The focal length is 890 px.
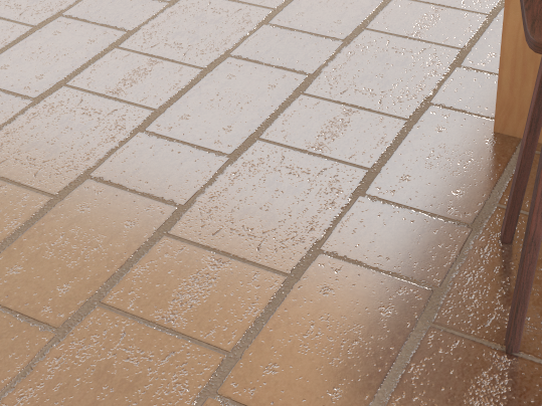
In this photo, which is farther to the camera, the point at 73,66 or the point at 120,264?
the point at 73,66

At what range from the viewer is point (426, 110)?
3.00m

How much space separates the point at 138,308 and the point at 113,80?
118 cm

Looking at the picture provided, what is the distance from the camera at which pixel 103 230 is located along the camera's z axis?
2.64 meters

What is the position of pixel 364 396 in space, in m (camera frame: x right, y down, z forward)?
(0.22, 0.45, 2.10)

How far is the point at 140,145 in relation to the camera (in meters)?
2.96

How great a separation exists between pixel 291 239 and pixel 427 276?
409 millimetres

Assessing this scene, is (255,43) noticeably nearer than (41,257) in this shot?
No

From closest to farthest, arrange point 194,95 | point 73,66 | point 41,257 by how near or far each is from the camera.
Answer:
point 41,257, point 194,95, point 73,66

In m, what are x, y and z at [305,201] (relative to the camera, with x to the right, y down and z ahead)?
(0.10, 0.00, 2.67)

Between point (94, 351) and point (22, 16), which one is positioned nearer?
point (94, 351)

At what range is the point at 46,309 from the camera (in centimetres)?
242

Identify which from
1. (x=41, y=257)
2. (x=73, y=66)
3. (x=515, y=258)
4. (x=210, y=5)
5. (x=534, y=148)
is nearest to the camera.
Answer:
(x=534, y=148)

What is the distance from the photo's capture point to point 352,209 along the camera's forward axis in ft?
8.62

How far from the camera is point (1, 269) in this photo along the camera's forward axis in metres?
2.55

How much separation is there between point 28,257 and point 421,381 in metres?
1.16

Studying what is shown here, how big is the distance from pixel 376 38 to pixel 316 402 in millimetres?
1726

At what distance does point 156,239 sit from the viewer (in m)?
2.59

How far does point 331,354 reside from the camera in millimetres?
2210

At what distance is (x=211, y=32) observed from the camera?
139 inches

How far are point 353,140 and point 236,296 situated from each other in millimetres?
766

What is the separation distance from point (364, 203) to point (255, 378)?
70cm

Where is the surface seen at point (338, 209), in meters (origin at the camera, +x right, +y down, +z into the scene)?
(0.20, 0.02, 2.63)
